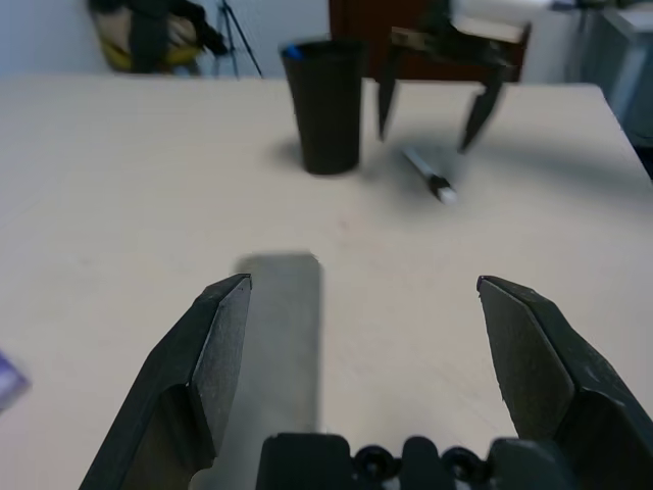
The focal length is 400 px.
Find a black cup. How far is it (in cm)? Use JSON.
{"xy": [324, 70], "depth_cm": 32.9}
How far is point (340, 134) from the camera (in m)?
0.373
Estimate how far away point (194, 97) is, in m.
0.667
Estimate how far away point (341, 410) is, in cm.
20.2
